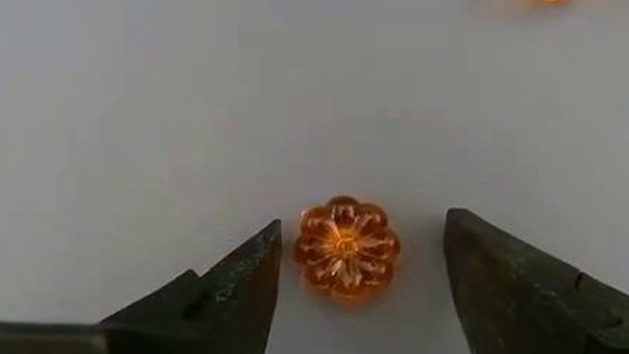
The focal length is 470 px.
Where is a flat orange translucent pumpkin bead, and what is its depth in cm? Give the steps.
Location: (345, 247)
Endpoints: (332, 300), (360, 201)
Size in the image = √((360 - 332)² + (300 - 201)²) = 103 px
Actual size ≈ 2.3 cm
Depth = focal length · actual size / size in the image = 470 · 2.3 / 103 = 10.5 cm
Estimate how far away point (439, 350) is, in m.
0.102
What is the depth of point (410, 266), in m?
0.107
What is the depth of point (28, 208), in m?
0.111
